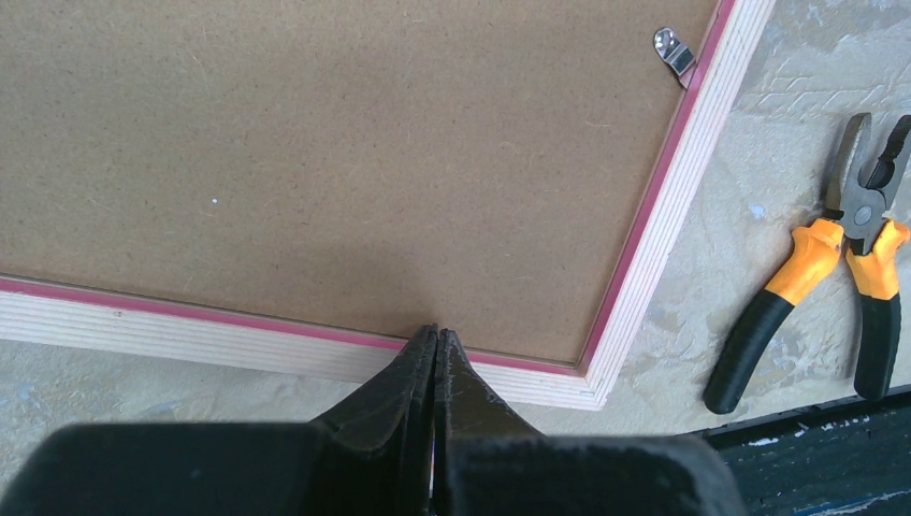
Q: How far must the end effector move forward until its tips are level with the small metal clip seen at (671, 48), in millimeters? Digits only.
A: 63
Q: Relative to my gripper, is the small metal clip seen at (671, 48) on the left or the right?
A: right
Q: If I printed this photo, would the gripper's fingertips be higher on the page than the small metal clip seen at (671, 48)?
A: no
